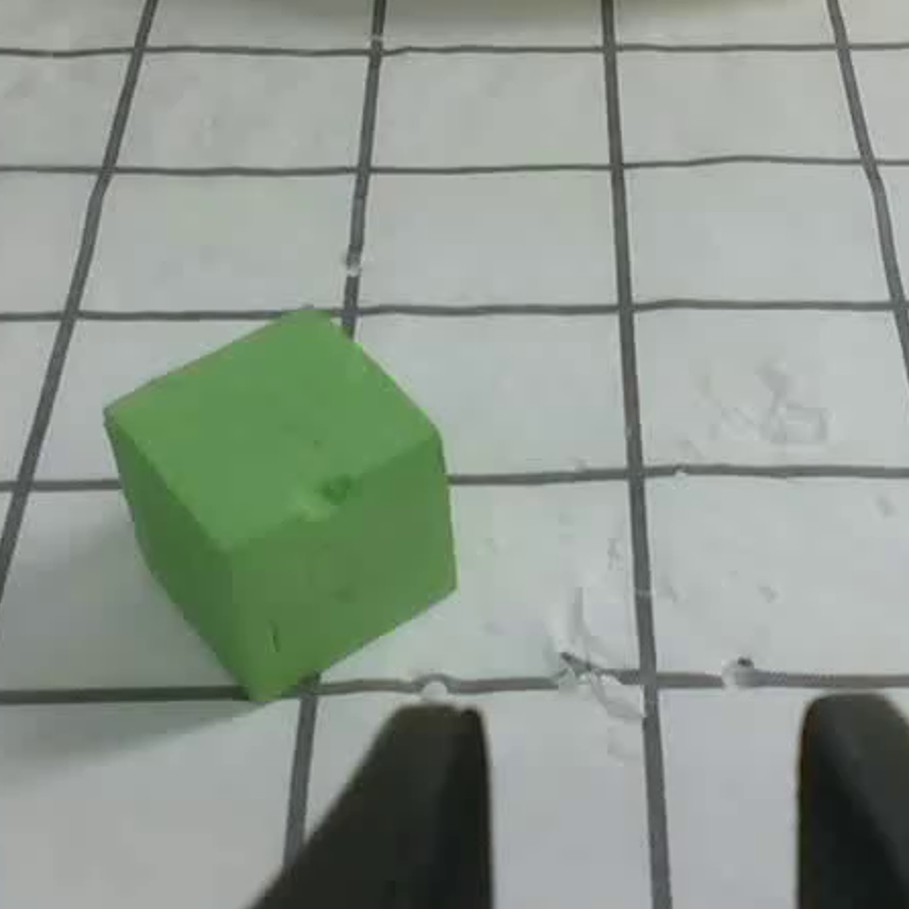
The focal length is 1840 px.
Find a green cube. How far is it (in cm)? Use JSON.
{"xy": [276, 445], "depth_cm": 24.9}
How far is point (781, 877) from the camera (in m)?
0.243
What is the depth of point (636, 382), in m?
0.311
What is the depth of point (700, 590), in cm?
27.8
